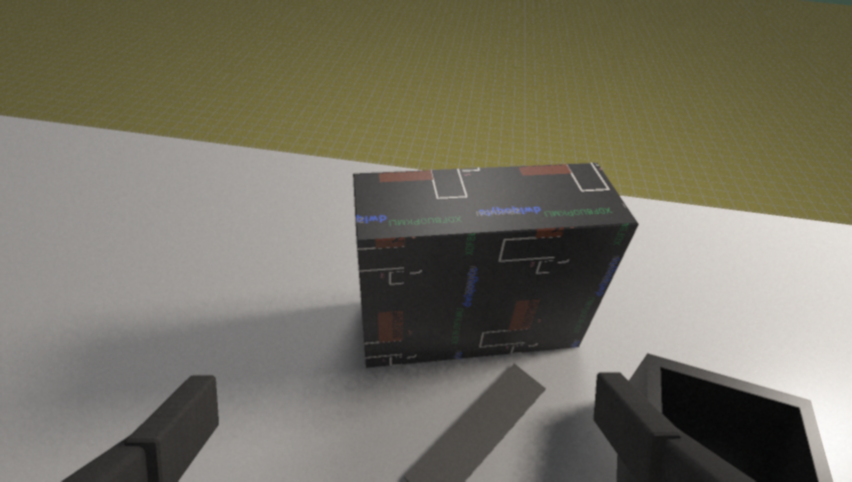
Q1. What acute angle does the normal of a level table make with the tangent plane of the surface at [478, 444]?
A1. About 90 degrees

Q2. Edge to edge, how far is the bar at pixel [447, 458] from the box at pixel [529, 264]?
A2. About 1 cm

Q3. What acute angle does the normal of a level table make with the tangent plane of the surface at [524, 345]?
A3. About 0 degrees

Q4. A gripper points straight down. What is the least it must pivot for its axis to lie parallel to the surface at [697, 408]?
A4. About 0 degrees

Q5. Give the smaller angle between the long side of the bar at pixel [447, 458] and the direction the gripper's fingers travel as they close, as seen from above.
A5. About 44 degrees

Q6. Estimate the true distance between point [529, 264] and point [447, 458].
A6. About 12 cm

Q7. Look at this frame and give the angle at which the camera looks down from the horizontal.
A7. About 44 degrees

